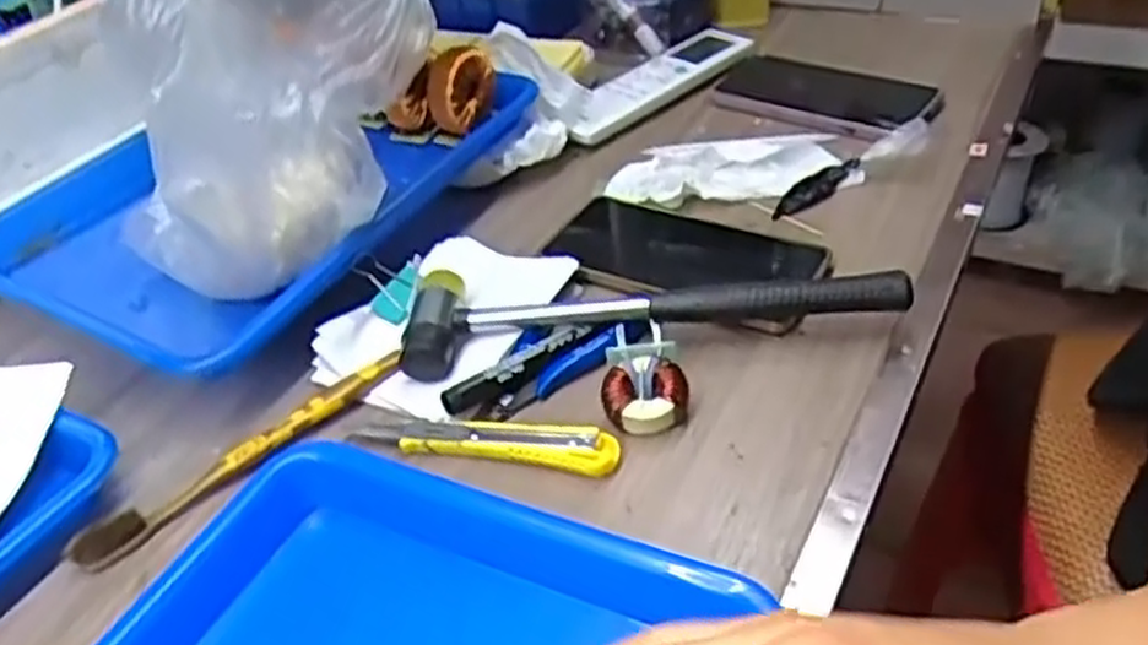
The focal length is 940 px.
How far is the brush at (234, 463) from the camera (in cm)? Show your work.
Opposite edges: (73, 562), (397, 368)
True span across the line of sight ≈ 19.2 cm
Apparent span = √((397 − 73)² + (562 − 368)²) = 378 px
Distance from the camera = focal length × true span ÷ apparent span = 940 × 19.2 ÷ 378 = 47.7 cm
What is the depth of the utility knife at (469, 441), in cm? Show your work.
Opposite edges: (358, 429), (621, 463)
True span across the line of sight ≈ 13.2 cm
Apparent span = √((621 − 358)² + (463 − 429)²) = 265 px
Distance from the camera = focal length × true span ÷ apparent span = 940 × 13.2 ÷ 265 = 46.8 cm
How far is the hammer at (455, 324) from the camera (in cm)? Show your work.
Opposite edges: (407, 324), (910, 309)
True span across the line of sight ≈ 27.6 cm
Apparent span = √((910 − 407)² + (324 − 309)²) = 503 px
Distance from the camera = focal length × true span ÷ apparent span = 940 × 27.6 ÷ 503 = 51.6 cm
